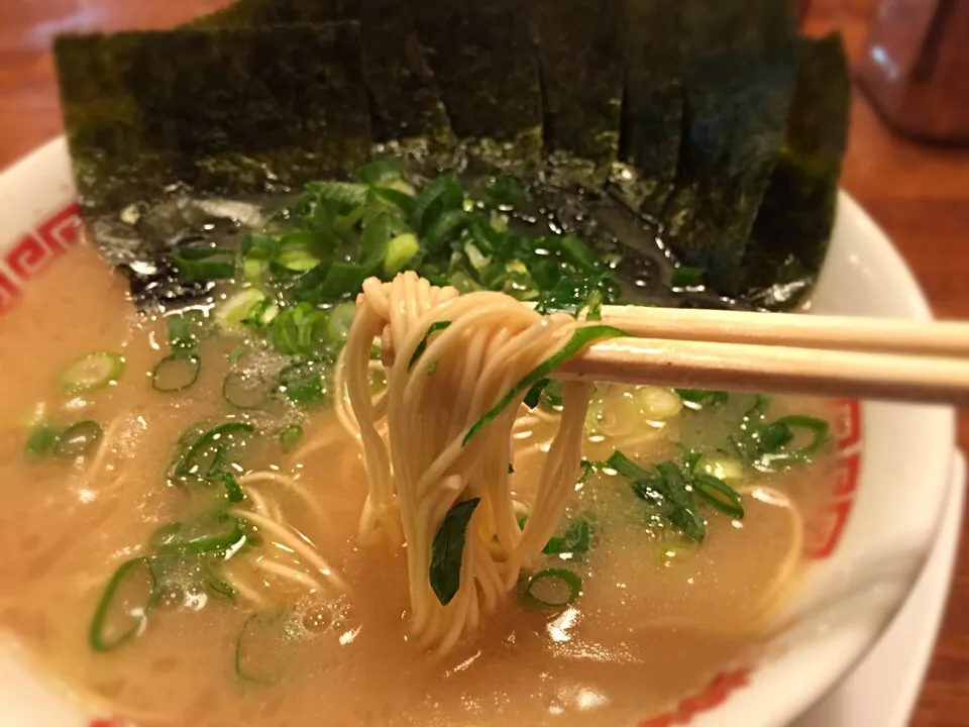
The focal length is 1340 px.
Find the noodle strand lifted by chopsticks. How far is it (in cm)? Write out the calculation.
Pixel: (443, 430)
Edge pixels: (443, 288), (470, 627)
Span in pixels = √((470 - 443)² + (627 - 288)²) = 340 px
Physical span ≈ 6.2 cm
Distance from the camera = focal length × physical span / span in pixels = 1340 × 6.2 / 340 = 24.4 cm
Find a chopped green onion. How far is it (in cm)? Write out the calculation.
Pixel: (546, 370)
Edge pixels: (461, 442), (605, 325)
Span in pixels = √((605 - 461)² + (442 - 325)²) = 186 px
Physical span ≈ 3.2 cm
Distance from the camera = focal length × physical span / span in pixels = 1340 × 3.2 / 186 = 23.1 cm
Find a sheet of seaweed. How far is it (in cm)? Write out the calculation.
Pixel: (203, 123)
Edge pixels: (73, 160), (360, 78)
Span in pixels = √((360 - 73)² + (160 - 78)²) = 298 px
Physical span ≈ 8.7 cm
Distance from the camera = focal length × physical span / span in pixels = 1340 × 8.7 / 298 = 39.1 cm
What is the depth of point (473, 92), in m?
0.405
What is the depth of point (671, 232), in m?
0.385
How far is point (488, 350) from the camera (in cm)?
23.6
